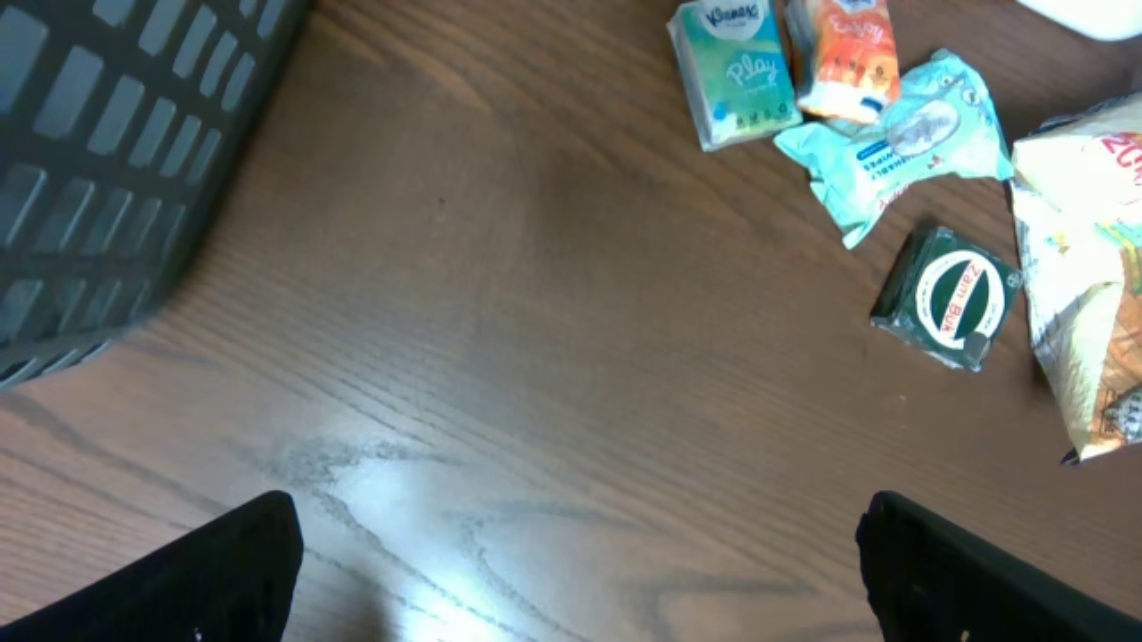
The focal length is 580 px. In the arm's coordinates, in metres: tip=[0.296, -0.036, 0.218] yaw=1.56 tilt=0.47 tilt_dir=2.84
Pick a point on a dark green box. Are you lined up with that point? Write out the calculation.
Dark green box: at (946, 302)
Going straight down, the gripper lands at: (513, 378)
Gap right in the image ≈ 0.241 m
Gap up in the image ≈ 0.045 m
Image right, in the arm's axes = (cos(yaw), sin(yaw)) = (cos(1.56), sin(1.56)) = (0.011, 1.000)
Image up, in the arm's axes = (-sin(yaw), cos(yaw)) = (-1.000, 0.011)
Move = gap right * image right + gap up * image up = 0.241 * (0.011, 1.000) + 0.045 * (-1.000, 0.011) = (-0.042, 0.241) m
Goal = tip + move = (0.296, -0.036) + (-0.042, 0.241) = (0.254, 0.205) m
Distance to move = sqrt((-0.042)^2 + 0.241^2) = 0.245 m
Lined up (within 0.02 m)? 0.245 >= 0.02, so no
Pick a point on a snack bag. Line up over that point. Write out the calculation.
Snack bag: at (843, 36)
Going straight down, the gripper lands at: (513, 378)
Gap right in the image ≈ 0.160 m
Gap up in the image ≈ 0.177 m
Image right, in the arm's axes = (cos(yaw), sin(yaw)) = (cos(1.56), sin(1.56)) = (0.011, 1.000)
Image up, in the arm's axes = (-sin(yaw), cos(yaw)) = (-1.000, 0.011)
Move = gap right * image right + gap up * image up = 0.160 * (0.011, 1.000) + 0.177 * (-1.000, 0.011) = (-0.175, 0.162) m
Goal = tip + move = (0.296, -0.036) + (-0.175, 0.162) = (0.121, 0.126) m
Distance to move = sqrt((-0.175)^2 + 0.162^2) = 0.238 m
Lined up before moving (within 0.02 m)? 0.238 >= 0.02, so no
